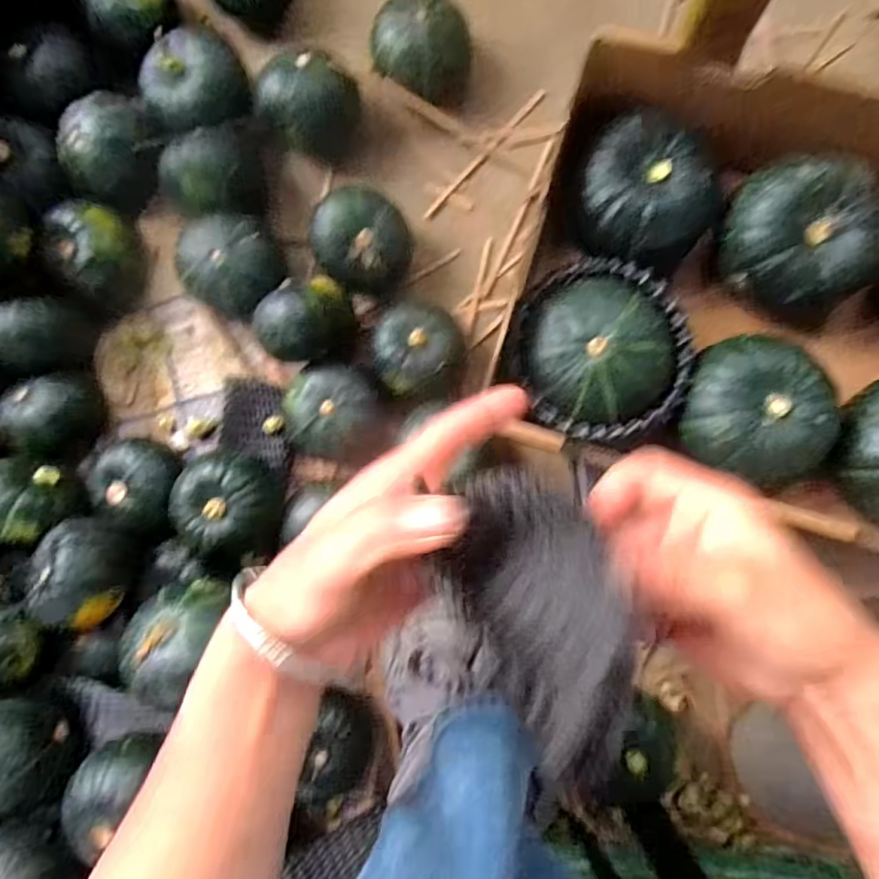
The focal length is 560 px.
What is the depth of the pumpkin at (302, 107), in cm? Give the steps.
Edges: (312, 48), (312, 158)
Physical size ≈ 10.5 cm
Size in the image = 158 - 48 = 110 px
Distance from the camera = focal length × physical size / size in the image = 560 × 10.5 / 110 = 53.5 cm
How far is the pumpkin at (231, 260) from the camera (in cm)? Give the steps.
Edges: (174, 265), (287, 265)
Physical size ≈ 10.5 cm
Size in the image = 287 - 174 = 113 px
Distance from the camera = focal length × physical size / size in the image = 560 × 10.5 / 113 = 52.0 cm
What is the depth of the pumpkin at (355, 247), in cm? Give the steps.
Edges: (362, 185), (362, 294)
Physical size ≈ 10.0 cm
Size in the image = 294 - 185 = 109 px
Distance from the camera = focal length × physical size / size in the image = 560 × 10.0 / 109 = 51.4 cm
